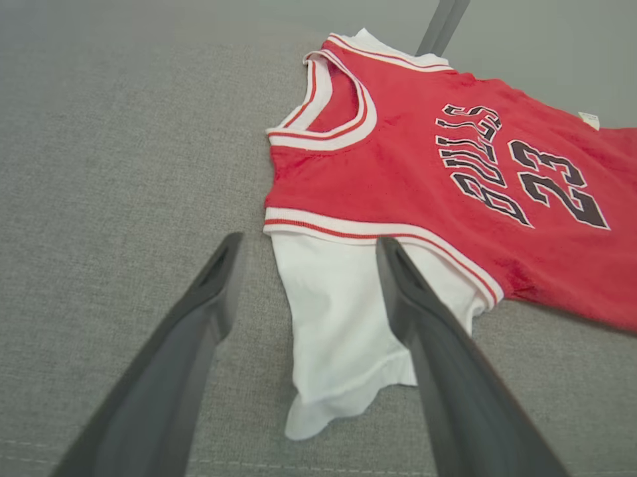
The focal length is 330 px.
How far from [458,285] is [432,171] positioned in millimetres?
101

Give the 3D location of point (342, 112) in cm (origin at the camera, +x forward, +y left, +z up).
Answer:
(26.8, -2.0, 10.5)

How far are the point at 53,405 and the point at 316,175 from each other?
0.18m

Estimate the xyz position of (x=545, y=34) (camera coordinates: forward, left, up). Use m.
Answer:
(0.692, -0.495, 0.445)

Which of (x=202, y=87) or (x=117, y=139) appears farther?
(x=202, y=87)

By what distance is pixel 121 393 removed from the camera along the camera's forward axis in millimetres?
59

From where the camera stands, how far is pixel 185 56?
0.28 m

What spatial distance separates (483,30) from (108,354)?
0.87 meters

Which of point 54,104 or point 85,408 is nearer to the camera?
point 85,408

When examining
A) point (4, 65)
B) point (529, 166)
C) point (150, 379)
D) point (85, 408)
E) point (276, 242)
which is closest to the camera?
point (150, 379)

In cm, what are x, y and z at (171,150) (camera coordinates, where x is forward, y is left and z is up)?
(20.7, 9.7, 5.8)

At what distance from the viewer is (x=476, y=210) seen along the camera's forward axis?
23.4 cm

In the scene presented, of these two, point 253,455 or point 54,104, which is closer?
point 253,455

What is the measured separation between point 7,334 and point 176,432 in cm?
13.5

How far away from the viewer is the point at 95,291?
0.15 m

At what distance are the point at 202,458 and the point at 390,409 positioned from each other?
9.2cm

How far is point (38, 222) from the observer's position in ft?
0.53

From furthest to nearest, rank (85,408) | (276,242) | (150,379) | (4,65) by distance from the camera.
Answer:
(4,65) → (276,242) → (85,408) → (150,379)

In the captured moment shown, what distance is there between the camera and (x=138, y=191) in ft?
0.61

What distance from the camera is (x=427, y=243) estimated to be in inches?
7.44

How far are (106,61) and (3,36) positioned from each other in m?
0.10

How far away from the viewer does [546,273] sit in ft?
0.72

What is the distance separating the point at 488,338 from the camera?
197 mm
